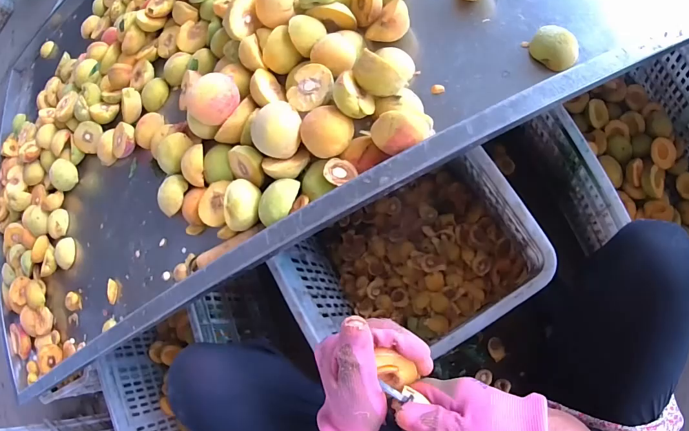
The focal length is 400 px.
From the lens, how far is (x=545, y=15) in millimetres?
423

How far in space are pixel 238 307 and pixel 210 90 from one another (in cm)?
49.5

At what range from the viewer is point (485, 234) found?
0.681 metres

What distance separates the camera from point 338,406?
0.307m

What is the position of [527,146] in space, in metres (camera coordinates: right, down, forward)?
(0.368, -0.145, 0.741)

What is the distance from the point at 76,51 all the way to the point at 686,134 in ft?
4.713

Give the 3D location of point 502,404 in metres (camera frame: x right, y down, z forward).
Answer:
(0.125, 0.154, 0.278)

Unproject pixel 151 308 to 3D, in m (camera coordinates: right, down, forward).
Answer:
(-0.253, 0.115, 0.462)

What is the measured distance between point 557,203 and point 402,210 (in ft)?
1.045

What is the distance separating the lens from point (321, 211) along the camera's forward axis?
406 mm

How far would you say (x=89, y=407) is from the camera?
109.2 cm

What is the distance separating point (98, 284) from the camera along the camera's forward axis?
0.582m

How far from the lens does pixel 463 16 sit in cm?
46.6

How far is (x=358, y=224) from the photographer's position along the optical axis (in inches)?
33.30

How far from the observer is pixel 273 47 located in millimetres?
467

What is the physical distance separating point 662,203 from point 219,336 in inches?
35.27
